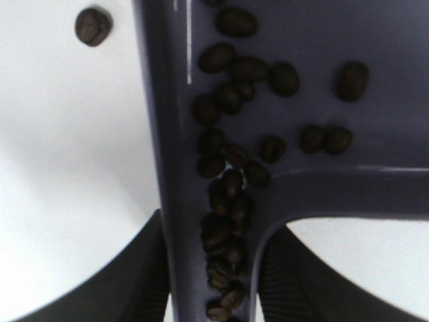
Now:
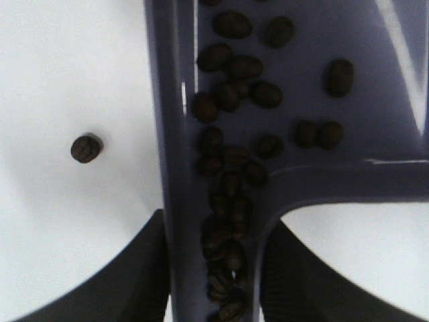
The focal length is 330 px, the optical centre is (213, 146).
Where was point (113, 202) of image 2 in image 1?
[139, 101]
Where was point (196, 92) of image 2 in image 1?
moved
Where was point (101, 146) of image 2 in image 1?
[110, 22]
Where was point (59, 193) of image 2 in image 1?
[74, 96]
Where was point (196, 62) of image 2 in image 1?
moved
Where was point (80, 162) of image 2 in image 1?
[89, 45]
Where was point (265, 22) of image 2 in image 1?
moved
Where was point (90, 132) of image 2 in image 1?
[95, 4]
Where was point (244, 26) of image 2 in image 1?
moved
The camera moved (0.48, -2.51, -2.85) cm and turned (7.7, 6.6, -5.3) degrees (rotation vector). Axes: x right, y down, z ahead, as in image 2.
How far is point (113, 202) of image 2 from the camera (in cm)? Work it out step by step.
Match in image 1: (139, 101)
Lens distortion: small
Without the rotation = (139, 101) rotated by (-7.7, -6.6, 5.3) degrees = (101, 136)
Disparity in y = 136 - 202 = -66 px
Pixels from centre = 136 - 146 = -10 px
Depth = (focal length * move down - pixels from centre * move ahead) / disparity = (330 * (-2.51) - (-10) * (-2.85)) / (-66) = (-828.3 - 28.5) / (-66) = -856.8 / (-66) = 13.0 cm
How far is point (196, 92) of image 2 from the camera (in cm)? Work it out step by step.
Match in image 1: it moved, so can't triangulate
Depth ≈ 11.2 cm
